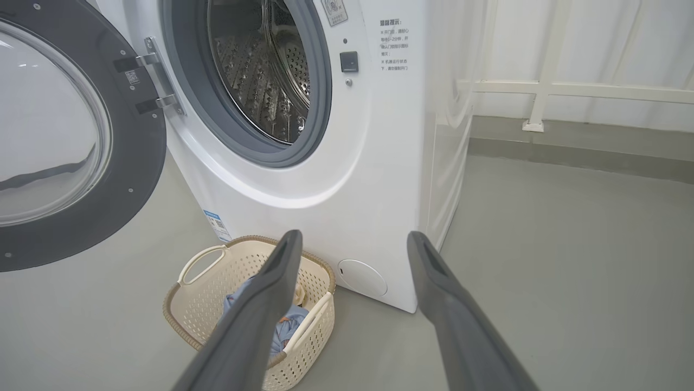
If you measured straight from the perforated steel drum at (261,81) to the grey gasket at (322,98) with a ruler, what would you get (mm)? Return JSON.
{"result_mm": 449}

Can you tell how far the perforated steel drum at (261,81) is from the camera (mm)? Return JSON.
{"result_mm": 714}

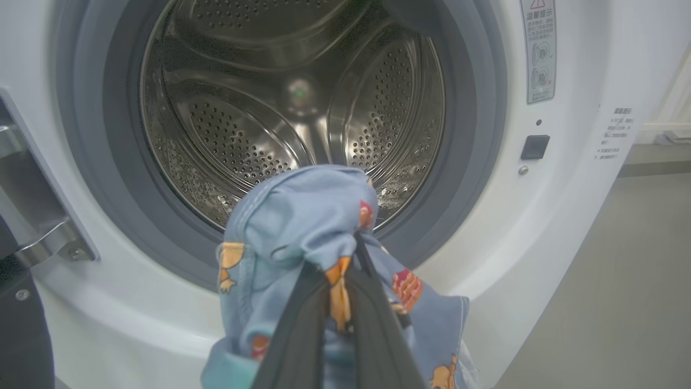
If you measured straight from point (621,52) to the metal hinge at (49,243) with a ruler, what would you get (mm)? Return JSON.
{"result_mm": 456}

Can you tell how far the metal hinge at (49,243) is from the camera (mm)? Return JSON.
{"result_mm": 192}

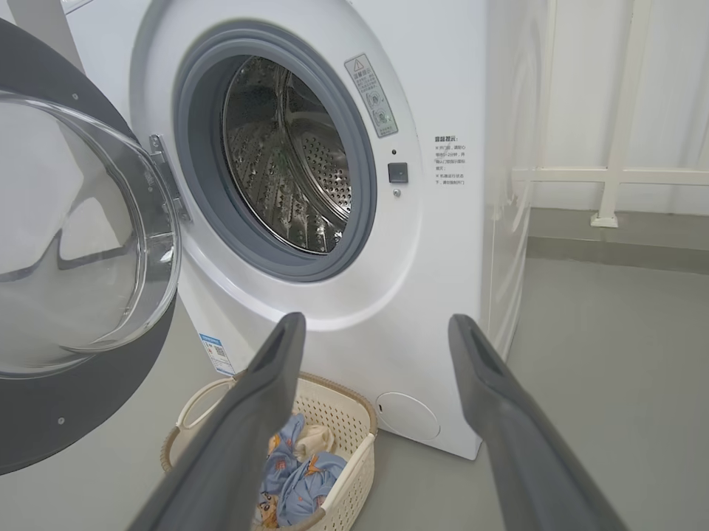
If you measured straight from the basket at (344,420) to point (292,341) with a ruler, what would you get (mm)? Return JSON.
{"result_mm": 555}

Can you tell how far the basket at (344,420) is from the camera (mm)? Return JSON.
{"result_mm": 594}

